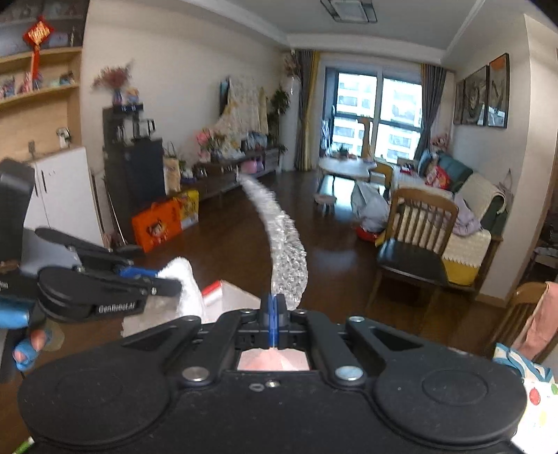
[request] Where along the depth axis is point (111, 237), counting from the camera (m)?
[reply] 1.9 m
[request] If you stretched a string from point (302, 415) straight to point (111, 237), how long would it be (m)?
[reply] 2.3 m
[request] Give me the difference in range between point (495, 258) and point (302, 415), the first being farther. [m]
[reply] 1.3 m
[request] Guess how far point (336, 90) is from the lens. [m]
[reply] 4.0 m
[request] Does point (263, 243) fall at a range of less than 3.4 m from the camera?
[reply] yes
